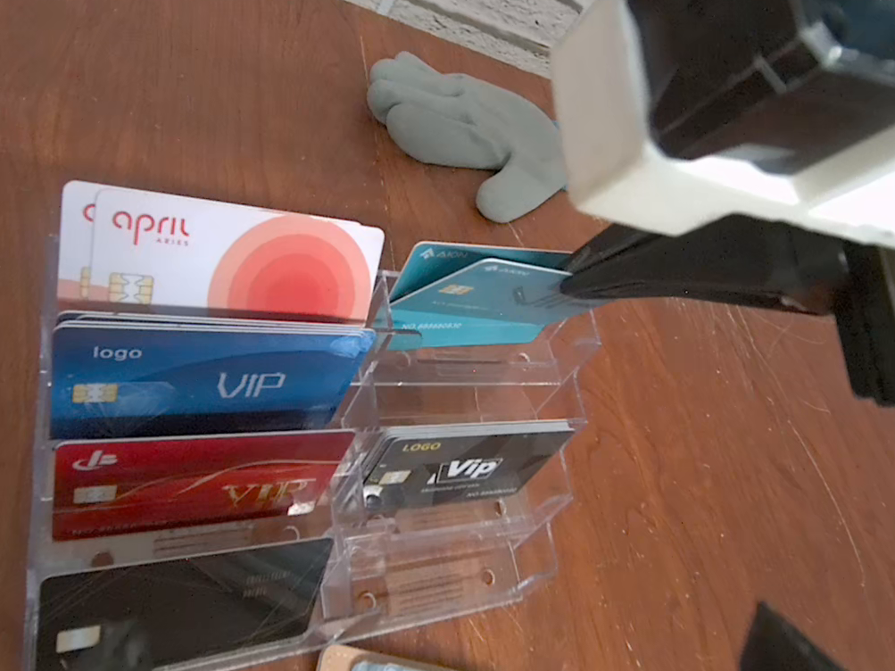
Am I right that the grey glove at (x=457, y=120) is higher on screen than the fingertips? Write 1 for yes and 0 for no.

1

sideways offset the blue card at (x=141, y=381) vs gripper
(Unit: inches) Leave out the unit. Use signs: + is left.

+3.5

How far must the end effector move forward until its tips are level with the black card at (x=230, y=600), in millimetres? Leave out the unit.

78

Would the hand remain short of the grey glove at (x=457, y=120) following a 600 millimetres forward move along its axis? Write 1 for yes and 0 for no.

0

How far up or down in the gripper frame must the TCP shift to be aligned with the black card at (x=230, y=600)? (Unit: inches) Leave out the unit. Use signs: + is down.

+3.4

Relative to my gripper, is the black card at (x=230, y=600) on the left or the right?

left

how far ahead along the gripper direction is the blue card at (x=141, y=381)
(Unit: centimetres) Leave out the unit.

8.8

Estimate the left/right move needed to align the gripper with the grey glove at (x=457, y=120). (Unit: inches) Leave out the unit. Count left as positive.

-0.4

